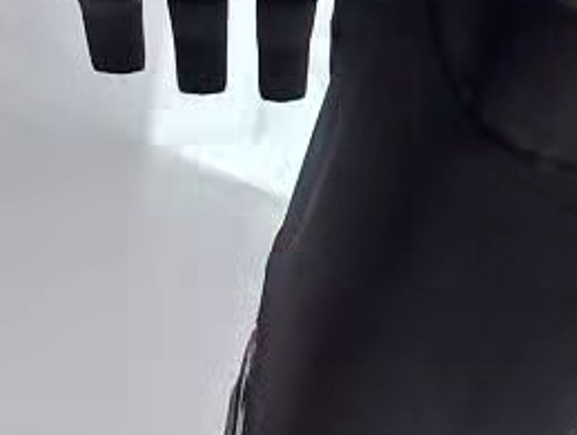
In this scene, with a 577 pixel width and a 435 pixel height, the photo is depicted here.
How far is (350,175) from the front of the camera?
66mm

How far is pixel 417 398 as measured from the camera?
73mm

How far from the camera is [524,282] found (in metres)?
0.061

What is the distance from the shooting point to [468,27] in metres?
0.053

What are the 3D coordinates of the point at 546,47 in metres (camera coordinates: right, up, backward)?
(0.019, 0.013, -0.049)

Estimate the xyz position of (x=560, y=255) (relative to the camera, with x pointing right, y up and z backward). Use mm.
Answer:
(23, -3, -59)

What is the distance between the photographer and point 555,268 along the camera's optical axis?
0.059 meters

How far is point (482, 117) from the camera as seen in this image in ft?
0.176

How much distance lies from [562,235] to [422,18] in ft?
0.072

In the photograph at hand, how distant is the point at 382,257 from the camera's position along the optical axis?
65 mm

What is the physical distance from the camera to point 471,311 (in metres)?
0.064

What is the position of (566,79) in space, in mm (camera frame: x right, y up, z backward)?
(21, 10, -49)

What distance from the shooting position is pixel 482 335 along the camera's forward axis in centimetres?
6.5
